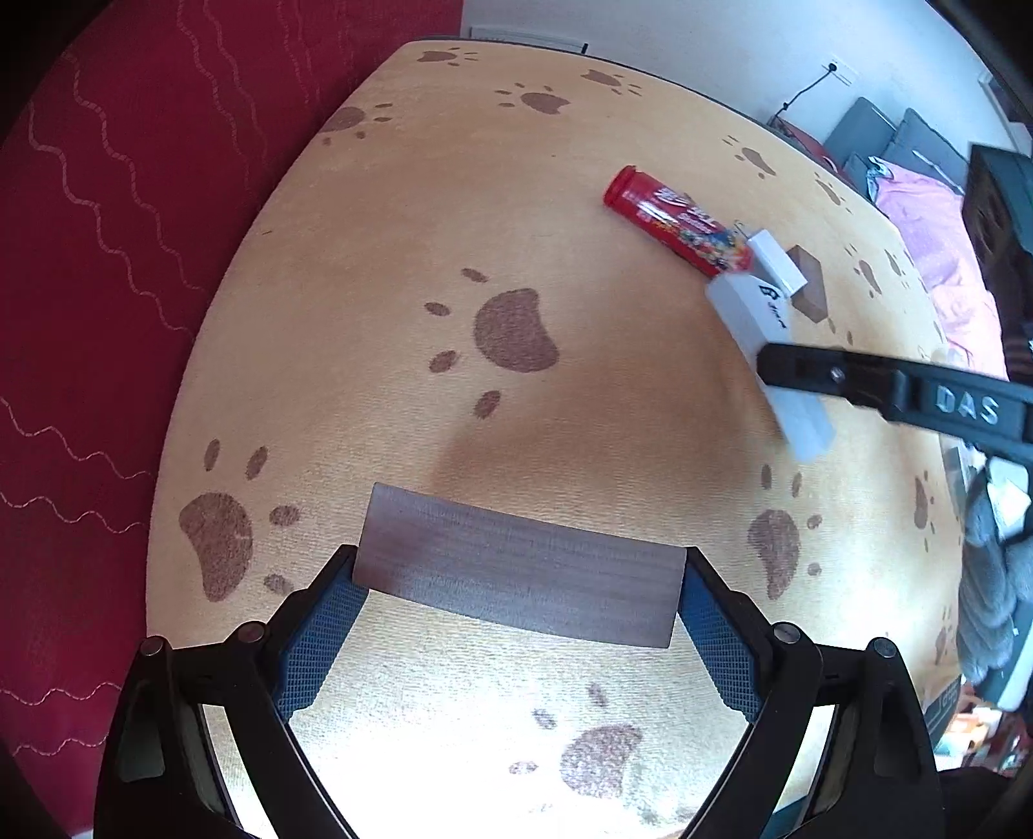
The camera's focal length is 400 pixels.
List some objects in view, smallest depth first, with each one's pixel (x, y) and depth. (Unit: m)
- red candy tube: [670, 216]; 0.181 m
- small white box: [772, 264]; 0.185 m

